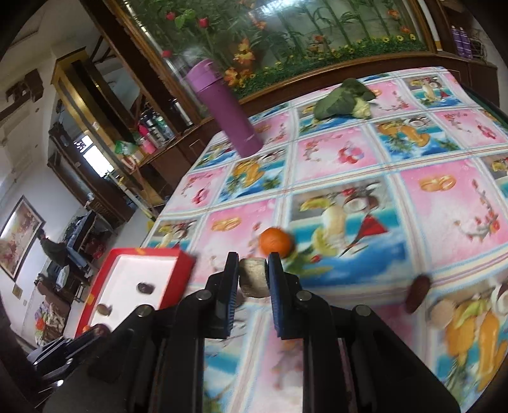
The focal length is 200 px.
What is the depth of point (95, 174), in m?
2.753
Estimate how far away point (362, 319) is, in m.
0.060
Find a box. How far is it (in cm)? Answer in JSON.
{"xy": [149, 254], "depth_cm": 29.9}
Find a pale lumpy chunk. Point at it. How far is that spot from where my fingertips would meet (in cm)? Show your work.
Where the fingertips would meet: pixel (253, 263), depth ≈ 12.9 cm
Pale lumpy chunk: pixel (253, 276), depth ≈ 11.9 cm
Ahead = object depth − fingertip depth = 11.9 − 12.9 = -1.0 cm
Right of the fingertips ≈ 0.0 cm
Down from the fingertips ≈ 0.6 cm
Straight-line distance = √(ahead² + right² + down²) = √((-1.0)² + 0.0² + 0.6²) = 1.2 cm
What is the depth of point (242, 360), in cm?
13.8
